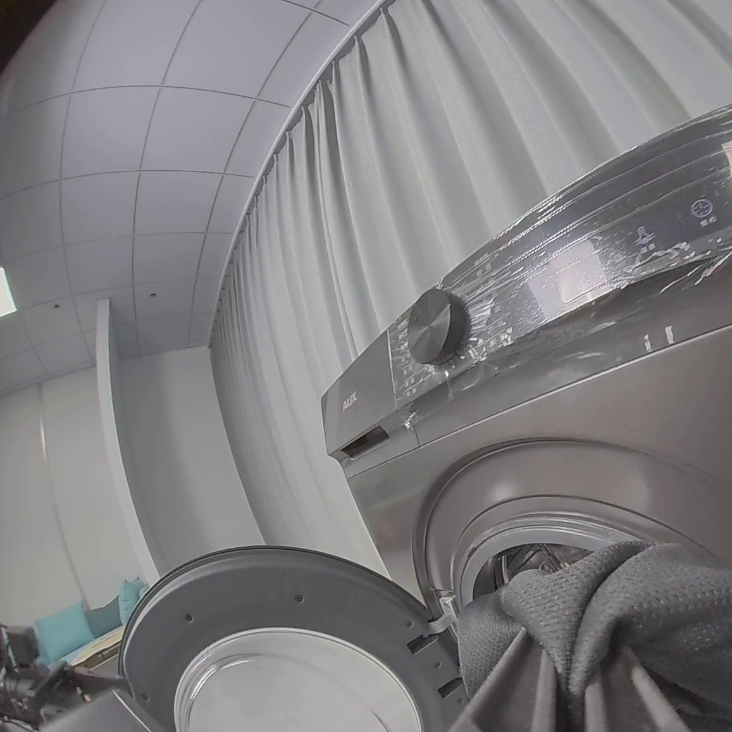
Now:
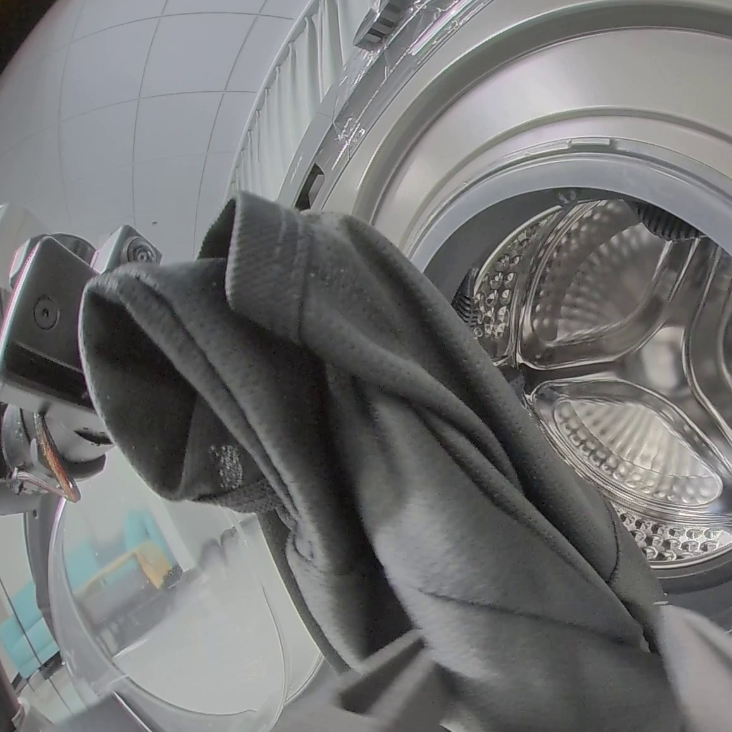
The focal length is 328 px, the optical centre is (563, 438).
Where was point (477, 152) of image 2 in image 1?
[539, 497]
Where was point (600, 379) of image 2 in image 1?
hidden
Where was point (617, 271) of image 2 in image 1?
hidden
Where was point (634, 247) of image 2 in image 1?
hidden
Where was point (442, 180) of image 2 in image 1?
[509, 500]
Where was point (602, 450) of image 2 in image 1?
hidden
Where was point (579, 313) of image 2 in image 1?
hidden
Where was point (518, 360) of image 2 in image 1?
hidden
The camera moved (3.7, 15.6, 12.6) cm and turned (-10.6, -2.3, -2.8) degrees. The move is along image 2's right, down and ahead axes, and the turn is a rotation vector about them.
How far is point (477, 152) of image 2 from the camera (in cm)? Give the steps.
In image 1: (539, 497)
Lens distortion: too large to triangulate
Depth ≈ 14.2 cm
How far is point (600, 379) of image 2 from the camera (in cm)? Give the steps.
In image 1: hidden, so can't triangulate
Depth ≈ 48.7 cm
